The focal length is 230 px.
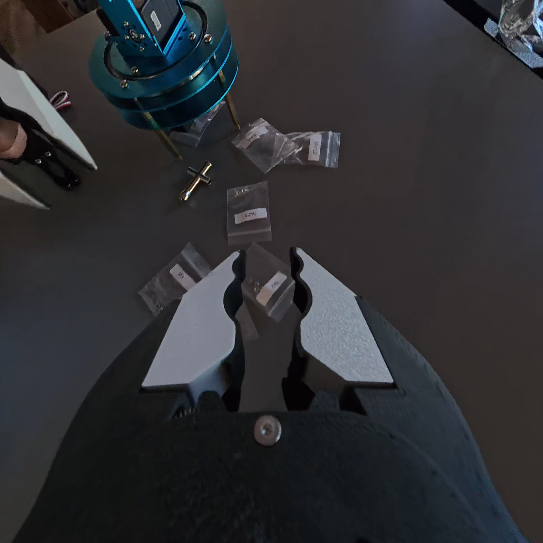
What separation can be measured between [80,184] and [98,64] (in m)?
0.124

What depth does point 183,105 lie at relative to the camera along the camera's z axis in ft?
0.600

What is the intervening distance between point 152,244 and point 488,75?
1.135 feet

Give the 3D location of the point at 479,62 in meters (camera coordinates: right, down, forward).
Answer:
(0.194, -0.195, 0.212)

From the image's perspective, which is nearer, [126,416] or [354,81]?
[126,416]

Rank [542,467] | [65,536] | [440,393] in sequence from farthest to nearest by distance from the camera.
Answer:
[542,467] → [440,393] → [65,536]

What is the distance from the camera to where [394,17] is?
246mm

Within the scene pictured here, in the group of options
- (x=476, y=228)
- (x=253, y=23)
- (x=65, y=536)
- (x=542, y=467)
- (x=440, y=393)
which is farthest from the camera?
(x=253, y=23)

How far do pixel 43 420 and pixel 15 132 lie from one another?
0.237 m

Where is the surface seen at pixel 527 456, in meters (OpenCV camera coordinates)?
(0.148, 0.107, 0.132)

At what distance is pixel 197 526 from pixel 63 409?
22.8 cm

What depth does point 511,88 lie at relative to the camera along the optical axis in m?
0.199

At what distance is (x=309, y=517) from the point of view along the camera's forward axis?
3.9 centimetres

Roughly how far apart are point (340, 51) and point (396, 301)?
0.896 feet

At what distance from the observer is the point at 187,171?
0.227 m

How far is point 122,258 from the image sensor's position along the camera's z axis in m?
0.219

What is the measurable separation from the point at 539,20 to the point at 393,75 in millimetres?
128

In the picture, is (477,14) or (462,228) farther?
(477,14)

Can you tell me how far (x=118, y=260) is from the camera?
0.721 feet

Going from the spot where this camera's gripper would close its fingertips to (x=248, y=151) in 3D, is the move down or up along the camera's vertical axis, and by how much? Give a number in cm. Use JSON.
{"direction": "up", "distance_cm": 10.8}

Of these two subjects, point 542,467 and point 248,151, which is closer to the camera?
point 542,467

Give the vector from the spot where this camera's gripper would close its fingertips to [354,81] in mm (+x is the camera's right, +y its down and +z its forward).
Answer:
(86, -179, 78)

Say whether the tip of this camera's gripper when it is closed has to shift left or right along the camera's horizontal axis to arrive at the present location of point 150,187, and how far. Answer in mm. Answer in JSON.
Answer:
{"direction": "left", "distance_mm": 125}

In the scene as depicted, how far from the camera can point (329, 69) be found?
0.241 meters

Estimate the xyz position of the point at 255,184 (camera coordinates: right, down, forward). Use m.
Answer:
(-0.015, -0.082, 0.213)

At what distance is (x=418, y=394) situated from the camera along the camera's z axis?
0.199 ft

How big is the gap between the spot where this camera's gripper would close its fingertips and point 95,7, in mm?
1712
